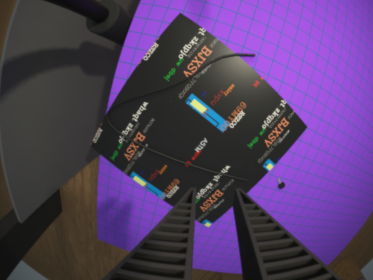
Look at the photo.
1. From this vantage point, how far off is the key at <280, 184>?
40.9 cm from the camera.
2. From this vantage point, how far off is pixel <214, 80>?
34.9 cm from the camera.
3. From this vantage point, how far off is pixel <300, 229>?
46.2 cm from the camera.
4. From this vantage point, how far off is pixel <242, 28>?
31.1 cm from the camera.
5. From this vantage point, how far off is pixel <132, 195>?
45.0 cm from the camera.
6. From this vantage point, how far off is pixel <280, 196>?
42.4 cm from the camera.
